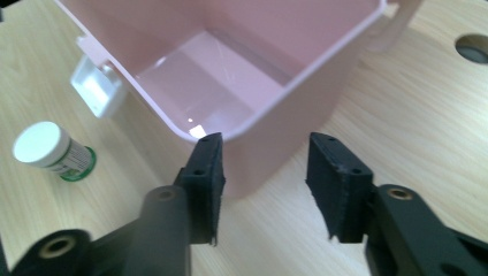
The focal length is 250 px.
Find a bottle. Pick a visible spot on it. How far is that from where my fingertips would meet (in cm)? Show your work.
Where the fingertips would meet: at (263, 152), depth ≈ 11.2 cm
Bottle: at (46, 148), depth ≈ 21.3 cm
Forward = object depth - fingertip depth = 21.3 - 11.2 = 10.1 cm
Right of the fingertips ≈ -17.8 cm
Down from the fingertips ≈ 0.3 cm
Straight-line distance = √(forward² + right² + down²) = √(10.1² + (-17.8)² + 0.3²) = 20.5 cm
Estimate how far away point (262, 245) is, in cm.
21.1
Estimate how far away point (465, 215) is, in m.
0.21
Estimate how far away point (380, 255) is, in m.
0.07
